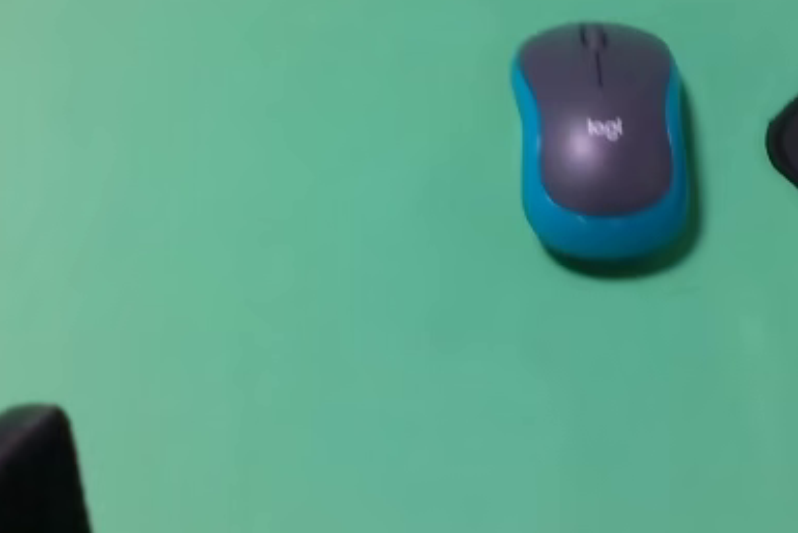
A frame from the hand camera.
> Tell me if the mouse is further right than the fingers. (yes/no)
yes
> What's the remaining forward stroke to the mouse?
approximately 27.2 centimetres
